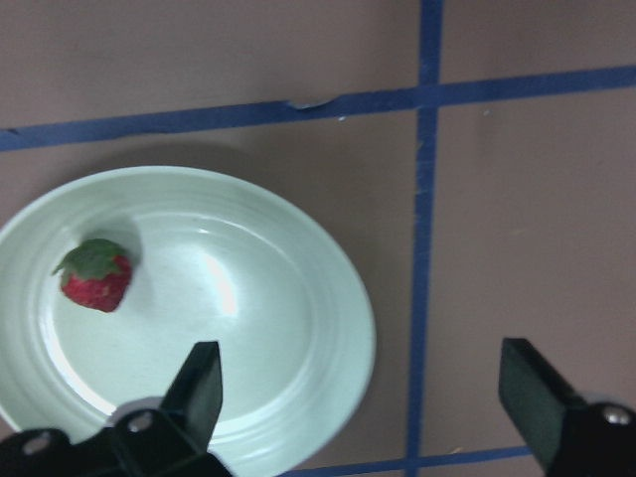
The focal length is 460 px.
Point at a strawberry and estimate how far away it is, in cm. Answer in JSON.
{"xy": [97, 270], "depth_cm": 20.7}
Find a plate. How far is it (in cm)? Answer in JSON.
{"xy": [237, 270], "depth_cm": 23.6}
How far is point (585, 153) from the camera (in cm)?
22.8
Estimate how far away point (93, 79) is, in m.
0.198
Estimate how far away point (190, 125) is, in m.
0.209
